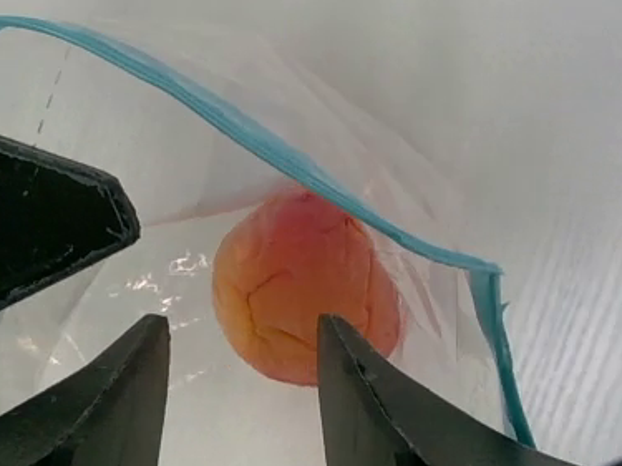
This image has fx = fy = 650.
Would the orange-peach fruit at (296, 264) require a move to the left to line up with the stationary gripper?
A: Yes
B: No
Answer: A
relative to the orange-peach fruit at (296, 264), is the bag at (259, 153) down or up in the photo
A: up
B: down
Answer: A
